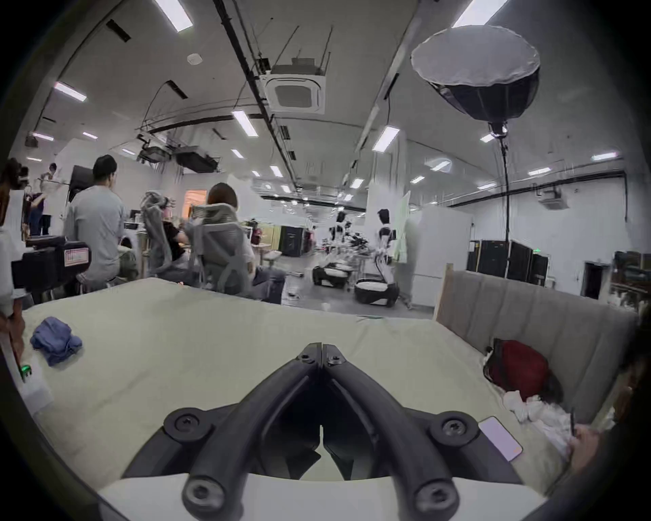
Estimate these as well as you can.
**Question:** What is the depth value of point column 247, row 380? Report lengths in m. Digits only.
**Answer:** 0.420

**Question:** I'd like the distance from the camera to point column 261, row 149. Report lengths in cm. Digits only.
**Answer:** 663.2

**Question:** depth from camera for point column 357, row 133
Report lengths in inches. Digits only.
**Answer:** 225.7

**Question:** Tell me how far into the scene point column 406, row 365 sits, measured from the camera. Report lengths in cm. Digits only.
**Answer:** 57.4

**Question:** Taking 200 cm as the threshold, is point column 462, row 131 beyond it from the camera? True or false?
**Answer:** true

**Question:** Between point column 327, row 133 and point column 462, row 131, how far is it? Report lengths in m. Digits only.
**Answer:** 4.623

